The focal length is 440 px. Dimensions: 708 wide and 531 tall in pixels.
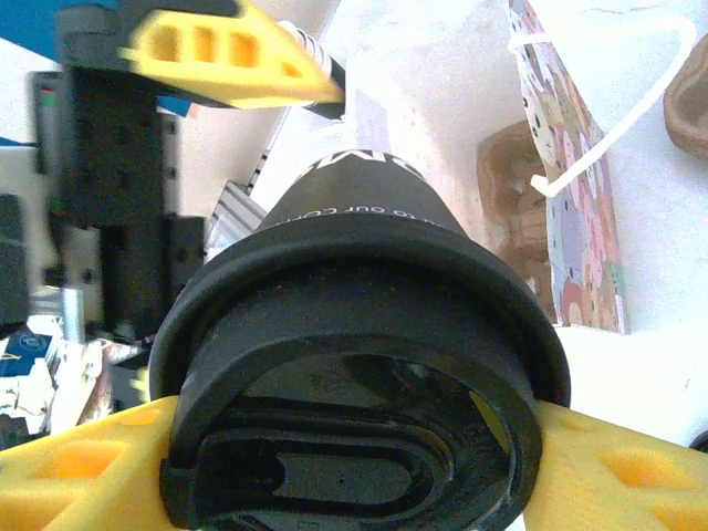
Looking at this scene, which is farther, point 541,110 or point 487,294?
point 541,110

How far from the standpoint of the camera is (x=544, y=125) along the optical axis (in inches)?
9.02

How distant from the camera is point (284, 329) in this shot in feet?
0.21

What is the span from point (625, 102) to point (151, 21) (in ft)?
1.50

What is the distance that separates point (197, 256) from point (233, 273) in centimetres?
14.3

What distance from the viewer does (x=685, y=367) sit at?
373 mm

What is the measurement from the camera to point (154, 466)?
0.236 ft

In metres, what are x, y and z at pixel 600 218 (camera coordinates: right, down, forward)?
(0.192, -0.036, 0.334)

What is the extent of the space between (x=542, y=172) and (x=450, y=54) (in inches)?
7.88

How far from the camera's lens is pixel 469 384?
6.6cm

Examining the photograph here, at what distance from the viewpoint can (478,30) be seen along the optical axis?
30.1 centimetres

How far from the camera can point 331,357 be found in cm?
6.6

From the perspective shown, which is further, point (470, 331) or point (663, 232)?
point (663, 232)

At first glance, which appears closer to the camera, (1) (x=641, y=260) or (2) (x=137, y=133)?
(2) (x=137, y=133)

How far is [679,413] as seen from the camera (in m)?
0.37

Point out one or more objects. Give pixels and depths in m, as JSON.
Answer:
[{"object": "takeout coffee", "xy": [365, 332], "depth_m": 0.061}]

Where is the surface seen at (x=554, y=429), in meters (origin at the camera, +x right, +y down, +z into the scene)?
(0.036, 0.029, 0.077)

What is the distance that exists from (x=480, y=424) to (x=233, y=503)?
0.04 meters
